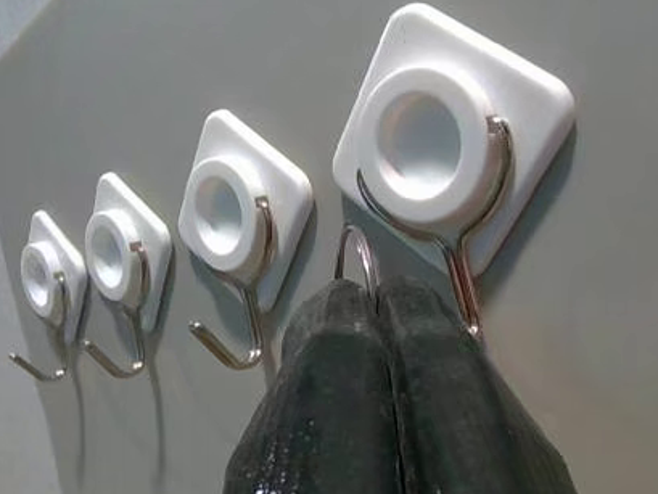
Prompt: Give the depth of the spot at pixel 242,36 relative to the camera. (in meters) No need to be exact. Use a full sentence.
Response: From the lens, the spot at pixel 242,36 is about 0.15 meters away.

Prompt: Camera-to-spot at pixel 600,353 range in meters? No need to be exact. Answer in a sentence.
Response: The distance from the camera to the spot at pixel 600,353 comes out to 0.10 meters.

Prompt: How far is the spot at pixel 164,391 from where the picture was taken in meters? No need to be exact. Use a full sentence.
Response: The picture puts the spot at pixel 164,391 at a depth of 0.20 meters.

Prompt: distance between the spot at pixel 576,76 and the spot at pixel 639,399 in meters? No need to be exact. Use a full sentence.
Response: The spot at pixel 576,76 and the spot at pixel 639,399 sit about 0.05 meters from each other.

